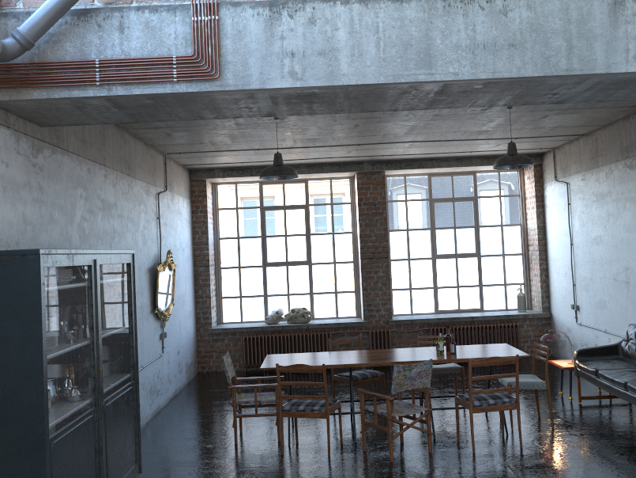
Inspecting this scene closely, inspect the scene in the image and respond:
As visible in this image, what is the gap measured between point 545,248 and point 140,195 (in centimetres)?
788

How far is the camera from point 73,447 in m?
5.20

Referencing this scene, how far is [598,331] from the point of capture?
11.2m

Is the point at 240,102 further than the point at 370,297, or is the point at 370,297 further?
the point at 370,297

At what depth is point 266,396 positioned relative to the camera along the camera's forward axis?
8.62 meters

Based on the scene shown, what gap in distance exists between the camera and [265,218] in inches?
564

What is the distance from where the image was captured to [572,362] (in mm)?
9908

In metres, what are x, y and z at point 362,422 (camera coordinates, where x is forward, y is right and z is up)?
(7.72, 0.48, -2.01)

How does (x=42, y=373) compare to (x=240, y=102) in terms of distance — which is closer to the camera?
(x=42, y=373)

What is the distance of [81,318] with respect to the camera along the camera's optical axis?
5.52 metres

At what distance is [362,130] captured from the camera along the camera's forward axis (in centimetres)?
995

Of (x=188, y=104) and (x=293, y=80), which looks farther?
(x=188, y=104)

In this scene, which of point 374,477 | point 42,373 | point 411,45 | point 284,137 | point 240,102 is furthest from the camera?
point 284,137

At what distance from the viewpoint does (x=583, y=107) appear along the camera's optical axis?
898 centimetres

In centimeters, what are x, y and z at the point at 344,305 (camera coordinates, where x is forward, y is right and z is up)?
(1429, 53, -134)

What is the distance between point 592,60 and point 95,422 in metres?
4.79

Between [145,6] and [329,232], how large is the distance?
9.36 m

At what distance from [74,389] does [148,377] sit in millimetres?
4563

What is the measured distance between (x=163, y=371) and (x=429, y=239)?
6.19m

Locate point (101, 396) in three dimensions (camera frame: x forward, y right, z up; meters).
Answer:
(5.81, -1.78, -1.29)

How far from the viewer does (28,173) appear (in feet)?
19.6

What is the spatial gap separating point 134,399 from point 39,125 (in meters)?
2.74

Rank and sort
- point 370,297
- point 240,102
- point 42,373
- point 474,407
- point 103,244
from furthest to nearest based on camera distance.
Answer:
point 370,297, point 103,244, point 474,407, point 240,102, point 42,373
